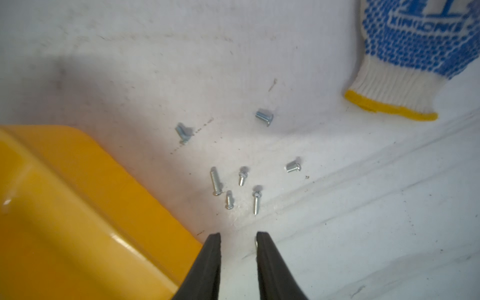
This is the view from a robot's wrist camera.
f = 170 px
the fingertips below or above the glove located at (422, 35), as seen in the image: Below.
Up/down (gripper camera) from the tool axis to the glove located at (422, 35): Up.
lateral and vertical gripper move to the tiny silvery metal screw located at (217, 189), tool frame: 2.1 cm to the left, then 2.4 cm down.
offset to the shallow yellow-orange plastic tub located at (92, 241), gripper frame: 16.3 cm to the left, then 8.3 cm down, then 6.1 cm forward.
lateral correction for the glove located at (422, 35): Right.
